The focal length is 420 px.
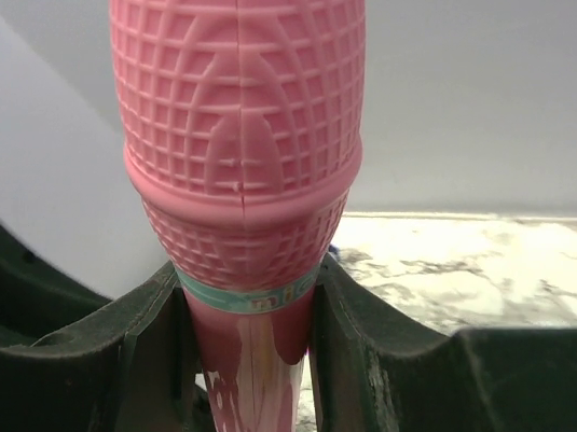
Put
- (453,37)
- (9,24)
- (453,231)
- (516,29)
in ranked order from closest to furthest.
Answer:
(516,29)
(453,37)
(453,231)
(9,24)

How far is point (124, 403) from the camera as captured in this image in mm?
63

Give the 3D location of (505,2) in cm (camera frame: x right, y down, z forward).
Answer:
(17.7, -17.4, 34.3)

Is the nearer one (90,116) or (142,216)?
(90,116)

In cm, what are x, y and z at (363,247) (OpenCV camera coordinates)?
(10.7, 4.4, 61.1)

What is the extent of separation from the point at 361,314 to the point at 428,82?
40.3 centimetres

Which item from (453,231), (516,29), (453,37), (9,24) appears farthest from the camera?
(9,24)

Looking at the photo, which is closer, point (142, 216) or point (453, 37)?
point (453, 37)

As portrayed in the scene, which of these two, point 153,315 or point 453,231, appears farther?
point 453,231

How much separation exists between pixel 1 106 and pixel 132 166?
0.766m

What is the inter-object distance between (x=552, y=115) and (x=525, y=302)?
18.7 cm

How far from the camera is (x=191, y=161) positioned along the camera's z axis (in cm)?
6.6

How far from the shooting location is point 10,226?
682 mm

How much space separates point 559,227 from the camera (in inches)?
18.74

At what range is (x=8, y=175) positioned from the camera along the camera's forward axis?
679mm

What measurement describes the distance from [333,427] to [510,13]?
0.381 m

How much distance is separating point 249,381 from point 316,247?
49 millimetres

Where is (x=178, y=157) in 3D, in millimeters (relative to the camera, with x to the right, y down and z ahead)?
(-17, -9, 66)

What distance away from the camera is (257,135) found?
0.062m

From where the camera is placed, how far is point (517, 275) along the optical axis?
465 mm

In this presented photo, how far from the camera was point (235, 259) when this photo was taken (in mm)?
78

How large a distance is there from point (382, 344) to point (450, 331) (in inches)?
17.16

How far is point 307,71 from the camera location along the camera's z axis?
58 millimetres
